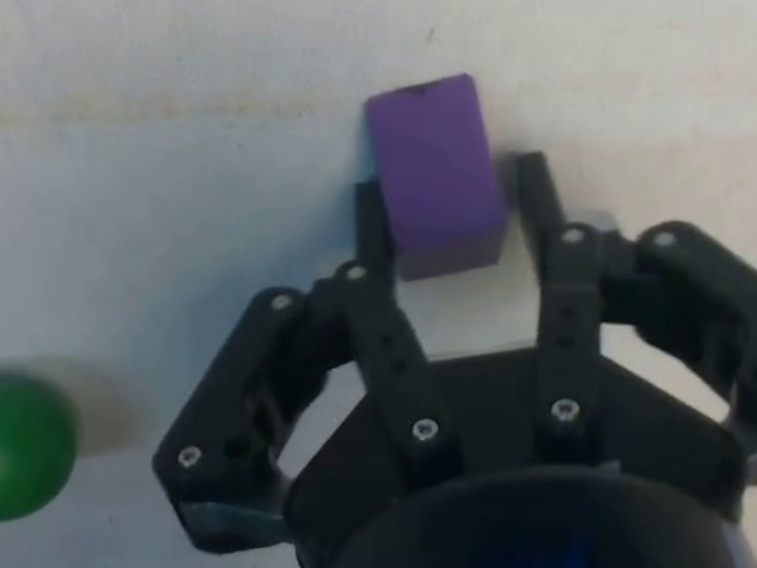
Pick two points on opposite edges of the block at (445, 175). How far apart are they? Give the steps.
Physical size ≈ 2.8 cm
Edges: (381, 192), (493, 164)
Size in pixels = √((493 − 381)² + (192 − 164)²) = 115 px
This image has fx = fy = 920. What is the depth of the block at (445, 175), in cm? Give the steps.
Distance from the camera = focal length × physical size ÷ size in pixels = 920 × 2.8 ÷ 115 = 22.4 cm
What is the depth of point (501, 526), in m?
0.113
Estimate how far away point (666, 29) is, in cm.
23.0
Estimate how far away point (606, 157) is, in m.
0.250
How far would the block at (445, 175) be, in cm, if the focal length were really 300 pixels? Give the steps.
Distance from the camera = focal length × physical size ÷ size in pixels = 300 × 2.8 ÷ 115 = 7.3 cm
